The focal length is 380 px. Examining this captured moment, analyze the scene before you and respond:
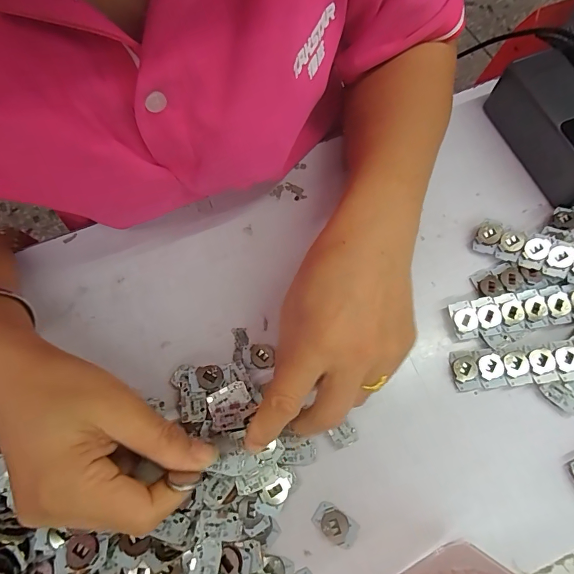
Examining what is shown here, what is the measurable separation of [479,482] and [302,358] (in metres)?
0.18

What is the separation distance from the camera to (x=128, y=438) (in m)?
0.20

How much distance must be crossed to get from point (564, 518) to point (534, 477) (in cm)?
2.9

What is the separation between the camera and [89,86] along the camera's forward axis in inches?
7.36

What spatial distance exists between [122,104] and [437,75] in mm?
230

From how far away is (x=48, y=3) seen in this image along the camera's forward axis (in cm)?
16.4

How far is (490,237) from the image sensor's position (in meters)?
0.32

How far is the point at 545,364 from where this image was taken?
281 millimetres

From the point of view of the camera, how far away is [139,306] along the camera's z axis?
312mm

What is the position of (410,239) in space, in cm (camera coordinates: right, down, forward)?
(7.7, -3.0, 23.7)

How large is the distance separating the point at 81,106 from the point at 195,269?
153 millimetres

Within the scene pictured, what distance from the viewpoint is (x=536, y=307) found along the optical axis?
0.970 feet

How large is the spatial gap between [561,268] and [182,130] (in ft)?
0.98

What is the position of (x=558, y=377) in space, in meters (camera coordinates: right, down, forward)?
(0.199, 0.066, 0.279)

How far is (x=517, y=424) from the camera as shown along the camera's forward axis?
284 mm

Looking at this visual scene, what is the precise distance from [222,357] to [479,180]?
27.8 cm

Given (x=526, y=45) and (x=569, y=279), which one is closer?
(x=569, y=279)

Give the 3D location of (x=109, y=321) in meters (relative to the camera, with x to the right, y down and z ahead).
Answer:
(-0.145, 0.028, 0.311)

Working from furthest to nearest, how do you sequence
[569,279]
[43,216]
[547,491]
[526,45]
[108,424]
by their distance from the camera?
1. [526,45]
2. [43,216]
3. [569,279]
4. [547,491]
5. [108,424]

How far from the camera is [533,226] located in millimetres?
329

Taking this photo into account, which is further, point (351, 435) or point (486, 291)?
point (486, 291)

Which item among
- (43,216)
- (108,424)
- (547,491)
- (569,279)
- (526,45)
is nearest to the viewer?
(108,424)

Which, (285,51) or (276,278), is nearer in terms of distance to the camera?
(285,51)
